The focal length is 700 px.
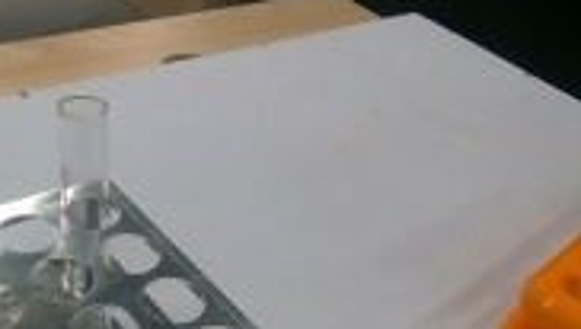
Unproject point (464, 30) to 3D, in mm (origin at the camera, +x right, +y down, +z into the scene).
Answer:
(329, -253, 1383)

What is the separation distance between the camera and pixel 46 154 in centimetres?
37.1

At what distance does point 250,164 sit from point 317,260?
8.5cm

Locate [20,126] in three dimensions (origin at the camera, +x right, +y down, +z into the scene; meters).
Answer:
(-0.153, -0.022, 0.386)

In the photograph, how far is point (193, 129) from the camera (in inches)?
16.74

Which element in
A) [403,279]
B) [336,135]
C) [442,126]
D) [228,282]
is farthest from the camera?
[442,126]

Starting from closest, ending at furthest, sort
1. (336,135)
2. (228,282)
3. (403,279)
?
(228,282)
(403,279)
(336,135)

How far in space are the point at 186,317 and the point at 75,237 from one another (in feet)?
0.152

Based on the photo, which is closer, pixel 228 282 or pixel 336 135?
pixel 228 282

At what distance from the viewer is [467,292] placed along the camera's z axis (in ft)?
1.155

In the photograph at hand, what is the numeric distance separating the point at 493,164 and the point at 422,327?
0.178 m

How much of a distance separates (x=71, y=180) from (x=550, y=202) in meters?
0.324

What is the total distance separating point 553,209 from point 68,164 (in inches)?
12.71

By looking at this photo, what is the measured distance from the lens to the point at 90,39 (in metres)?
0.539

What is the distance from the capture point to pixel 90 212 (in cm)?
22.5

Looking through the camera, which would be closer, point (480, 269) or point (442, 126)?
point (480, 269)

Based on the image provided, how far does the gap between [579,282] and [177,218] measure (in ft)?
0.619

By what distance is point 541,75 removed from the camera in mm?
1268

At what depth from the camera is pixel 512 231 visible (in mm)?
406

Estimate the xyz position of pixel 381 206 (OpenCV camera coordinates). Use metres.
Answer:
(0.051, 0.024, 0.399)

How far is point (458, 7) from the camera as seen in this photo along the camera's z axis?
1.382m

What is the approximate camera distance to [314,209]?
38.3cm
